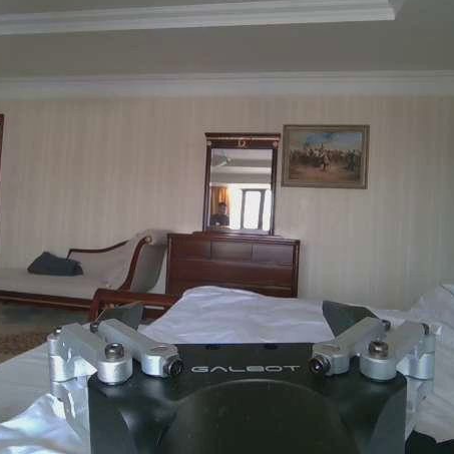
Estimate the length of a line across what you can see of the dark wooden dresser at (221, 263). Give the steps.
True size ≈ 108.8 cm
Endpoints: (167, 263), (298, 265)
Size in pixels = sqrt((298 - 167)^2 + (265 - 263)^2) = 131 px
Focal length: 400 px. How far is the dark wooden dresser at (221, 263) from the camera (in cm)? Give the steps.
Depth = focal length * true size / size in pixels = 400 * 108.8 / 131 = 332.2 cm
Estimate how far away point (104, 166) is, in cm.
396.7
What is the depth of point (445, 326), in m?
1.39
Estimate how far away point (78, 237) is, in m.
3.98
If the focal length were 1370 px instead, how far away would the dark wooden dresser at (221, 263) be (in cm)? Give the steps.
Depth = focal length * true size / size in pixels = 1370 * 108.8 / 131 = 1137.8 cm
